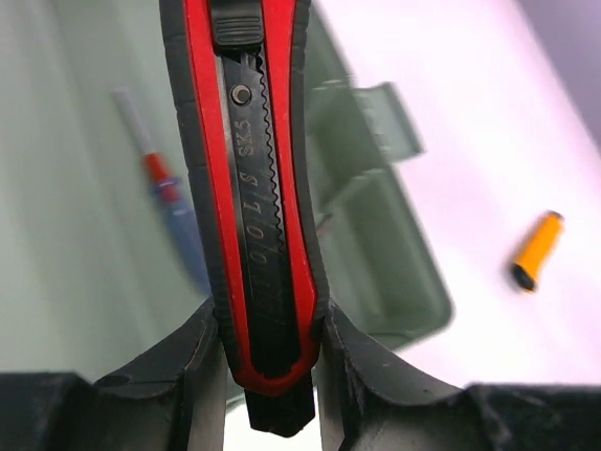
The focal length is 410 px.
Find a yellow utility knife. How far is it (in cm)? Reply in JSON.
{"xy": [536, 249], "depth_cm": 53.3}
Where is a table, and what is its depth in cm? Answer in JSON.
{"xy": [517, 126], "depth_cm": 60.3}
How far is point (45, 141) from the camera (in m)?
0.248
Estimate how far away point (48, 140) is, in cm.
24.9
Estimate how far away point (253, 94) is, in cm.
10.0
